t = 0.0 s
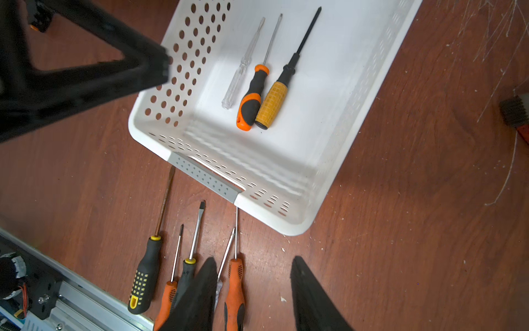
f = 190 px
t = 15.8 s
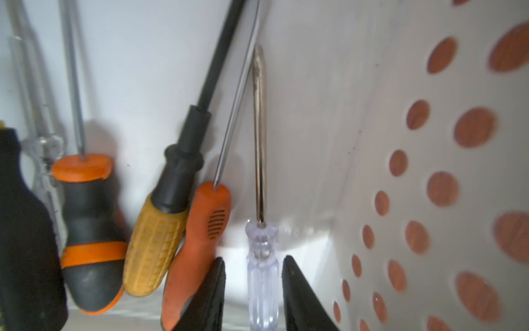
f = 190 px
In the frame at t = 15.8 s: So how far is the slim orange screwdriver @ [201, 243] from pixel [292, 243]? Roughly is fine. About 0.05 m.
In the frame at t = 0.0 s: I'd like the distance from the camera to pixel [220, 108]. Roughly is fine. Depth: 0.26 m.
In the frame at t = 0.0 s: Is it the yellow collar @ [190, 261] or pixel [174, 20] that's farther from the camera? It would be the yellow collar @ [190, 261].
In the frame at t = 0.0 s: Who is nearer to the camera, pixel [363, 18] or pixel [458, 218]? Pixel [458, 218], by the look of it.
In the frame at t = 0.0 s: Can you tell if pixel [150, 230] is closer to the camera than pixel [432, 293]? No
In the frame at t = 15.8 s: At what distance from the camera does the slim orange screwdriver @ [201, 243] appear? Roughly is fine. Approximately 0.09 m.
